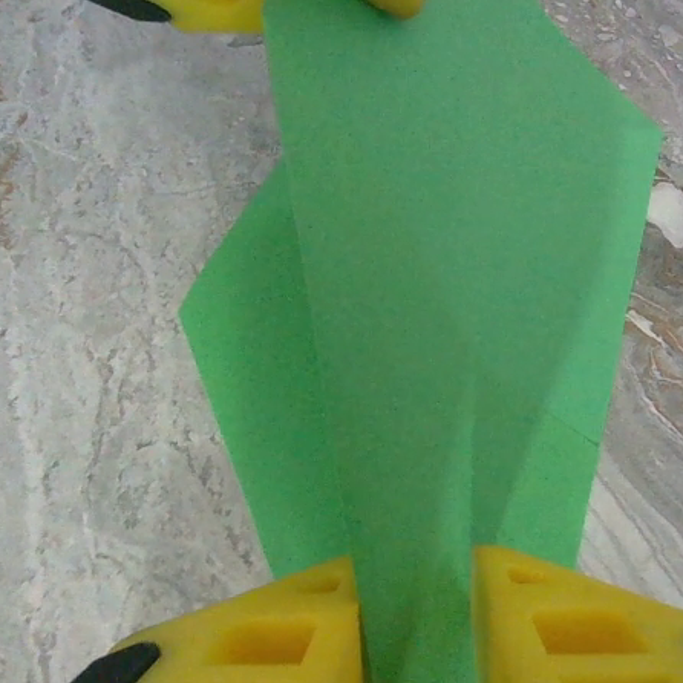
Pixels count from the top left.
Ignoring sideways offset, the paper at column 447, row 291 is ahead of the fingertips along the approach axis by 1.6 inches.
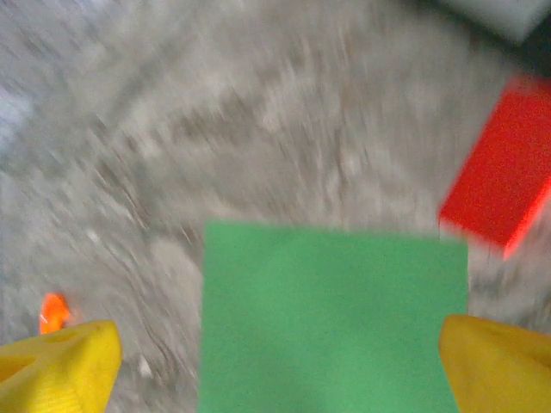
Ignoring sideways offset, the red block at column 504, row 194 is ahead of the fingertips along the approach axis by 1.9 inches.
